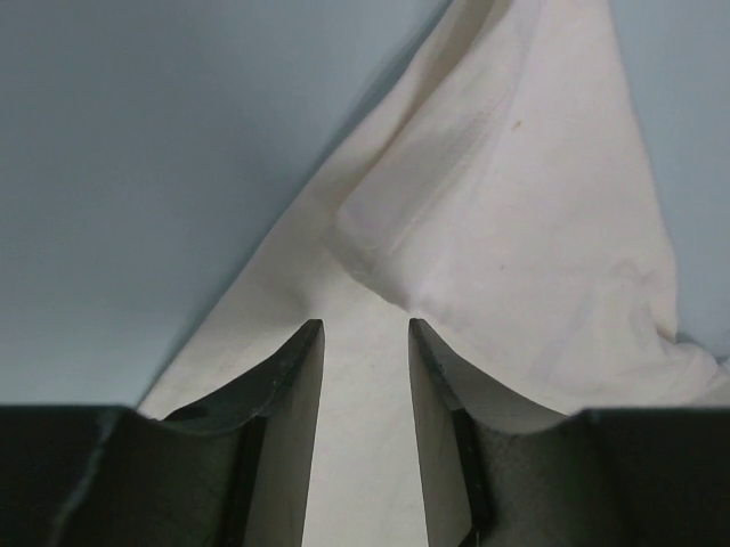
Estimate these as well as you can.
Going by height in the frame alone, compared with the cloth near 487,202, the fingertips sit lower.
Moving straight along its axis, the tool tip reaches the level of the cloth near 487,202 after 0.050 m.
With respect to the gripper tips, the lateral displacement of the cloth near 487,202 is 0.048 m right.
